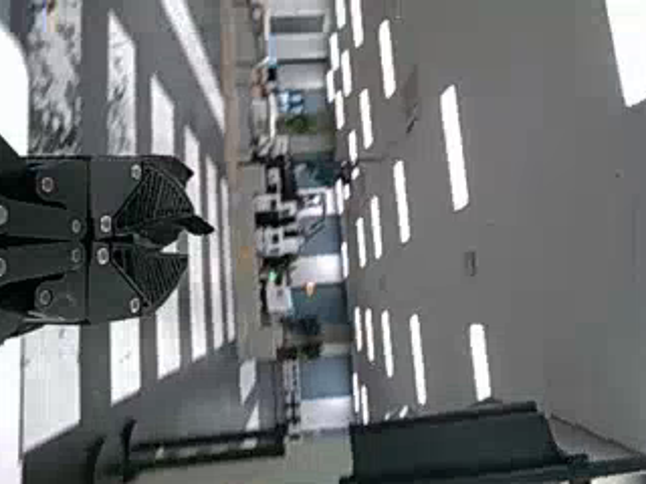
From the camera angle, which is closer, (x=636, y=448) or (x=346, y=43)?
(x=636, y=448)

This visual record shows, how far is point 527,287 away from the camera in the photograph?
3177 mm

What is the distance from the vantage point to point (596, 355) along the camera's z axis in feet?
8.135

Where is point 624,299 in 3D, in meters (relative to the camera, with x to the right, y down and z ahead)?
(1.562, 0.299, 2.234)

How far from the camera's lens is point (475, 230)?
3994 millimetres

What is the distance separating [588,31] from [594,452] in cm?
231.1

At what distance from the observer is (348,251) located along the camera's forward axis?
11.444 meters

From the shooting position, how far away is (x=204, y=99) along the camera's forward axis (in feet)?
17.000

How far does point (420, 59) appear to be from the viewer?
518.3 cm

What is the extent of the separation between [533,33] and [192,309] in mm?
3366

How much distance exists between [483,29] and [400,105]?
8.643ft

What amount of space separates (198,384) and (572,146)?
339.9 centimetres

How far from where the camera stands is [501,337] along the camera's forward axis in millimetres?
3656

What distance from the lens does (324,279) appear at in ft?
37.158

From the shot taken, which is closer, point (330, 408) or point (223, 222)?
point (223, 222)

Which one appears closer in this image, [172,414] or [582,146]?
[582,146]

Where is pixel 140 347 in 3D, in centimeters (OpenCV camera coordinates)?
(-108.4, 63.0, 259.6)

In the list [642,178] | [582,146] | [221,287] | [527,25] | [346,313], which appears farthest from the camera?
[346,313]

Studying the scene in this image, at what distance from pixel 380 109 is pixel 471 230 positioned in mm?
3992

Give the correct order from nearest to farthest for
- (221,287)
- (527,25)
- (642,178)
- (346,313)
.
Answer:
(642,178) < (527,25) < (221,287) < (346,313)

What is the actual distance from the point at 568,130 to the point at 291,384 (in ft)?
31.458

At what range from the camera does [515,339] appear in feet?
11.232

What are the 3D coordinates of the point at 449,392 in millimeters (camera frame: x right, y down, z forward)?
(1462, 1747, 5052)
